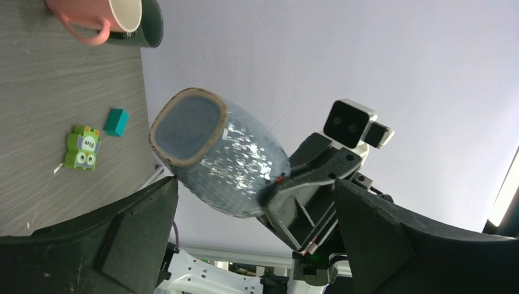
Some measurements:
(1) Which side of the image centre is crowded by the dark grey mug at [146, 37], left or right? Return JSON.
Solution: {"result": "left"}
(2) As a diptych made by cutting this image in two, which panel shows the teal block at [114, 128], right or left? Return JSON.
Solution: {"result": "left"}
